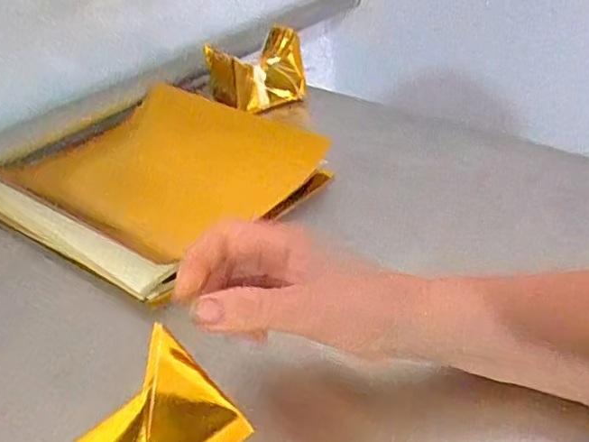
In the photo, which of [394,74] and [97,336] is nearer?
[97,336]

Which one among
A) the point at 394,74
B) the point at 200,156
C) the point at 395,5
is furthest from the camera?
the point at 394,74

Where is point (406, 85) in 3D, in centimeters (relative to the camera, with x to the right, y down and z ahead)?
(20.3, -24.7, 104.1)

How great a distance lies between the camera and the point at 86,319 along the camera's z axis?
0.43 metres

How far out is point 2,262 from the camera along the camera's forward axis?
0.49 m

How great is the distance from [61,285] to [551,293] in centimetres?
35.7

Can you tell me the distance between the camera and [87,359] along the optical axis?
410mm

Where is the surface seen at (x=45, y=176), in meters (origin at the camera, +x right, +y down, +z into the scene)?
(-0.271, -0.049, 0.650)

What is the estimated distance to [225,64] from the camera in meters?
0.62

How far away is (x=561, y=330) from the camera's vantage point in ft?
0.99

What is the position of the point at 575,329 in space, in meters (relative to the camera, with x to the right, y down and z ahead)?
(0.151, 0.058, 0.302)

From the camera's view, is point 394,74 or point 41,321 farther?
point 394,74

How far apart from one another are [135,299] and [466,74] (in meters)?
0.69

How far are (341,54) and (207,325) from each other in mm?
826

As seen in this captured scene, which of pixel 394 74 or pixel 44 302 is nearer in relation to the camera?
pixel 44 302

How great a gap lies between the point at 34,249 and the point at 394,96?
2.582 feet

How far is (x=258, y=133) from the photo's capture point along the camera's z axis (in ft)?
1.84

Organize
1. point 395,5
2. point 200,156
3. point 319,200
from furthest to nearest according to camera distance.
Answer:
1. point 395,5
2. point 200,156
3. point 319,200

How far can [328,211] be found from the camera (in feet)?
1.82

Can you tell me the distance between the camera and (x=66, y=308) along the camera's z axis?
44.9 centimetres

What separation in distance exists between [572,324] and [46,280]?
38.4 cm

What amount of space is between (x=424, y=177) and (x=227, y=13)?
690mm

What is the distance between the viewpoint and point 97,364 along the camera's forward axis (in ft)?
1.32
